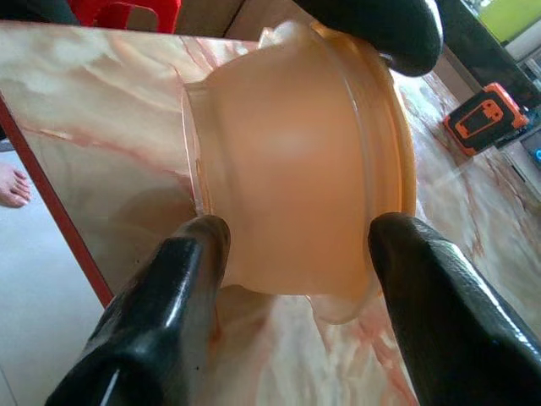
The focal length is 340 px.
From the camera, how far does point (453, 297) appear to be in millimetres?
61

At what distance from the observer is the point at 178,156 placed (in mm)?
191

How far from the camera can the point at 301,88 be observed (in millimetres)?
111

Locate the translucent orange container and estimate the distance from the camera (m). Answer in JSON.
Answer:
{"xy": [296, 178], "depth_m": 0.114}

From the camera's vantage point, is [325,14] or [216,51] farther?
[216,51]

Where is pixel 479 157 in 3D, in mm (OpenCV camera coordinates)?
(356, -72, 568)

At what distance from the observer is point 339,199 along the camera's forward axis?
110 mm

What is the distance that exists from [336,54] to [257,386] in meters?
0.14

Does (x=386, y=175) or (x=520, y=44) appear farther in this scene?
(x=520, y=44)

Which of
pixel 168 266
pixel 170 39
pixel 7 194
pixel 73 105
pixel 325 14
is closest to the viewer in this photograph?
pixel 168 266

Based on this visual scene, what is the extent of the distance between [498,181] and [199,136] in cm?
59.9

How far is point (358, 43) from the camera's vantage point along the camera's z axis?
0.358 feet

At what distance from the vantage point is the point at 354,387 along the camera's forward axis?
180 mm

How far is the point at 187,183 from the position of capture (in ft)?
0.60

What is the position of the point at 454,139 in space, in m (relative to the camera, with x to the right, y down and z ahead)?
(0.296, -0.098, 0.537)

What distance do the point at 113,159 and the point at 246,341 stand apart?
10.9 centimetres

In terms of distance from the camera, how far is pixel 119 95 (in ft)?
0.62

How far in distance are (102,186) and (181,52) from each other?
0.446ft
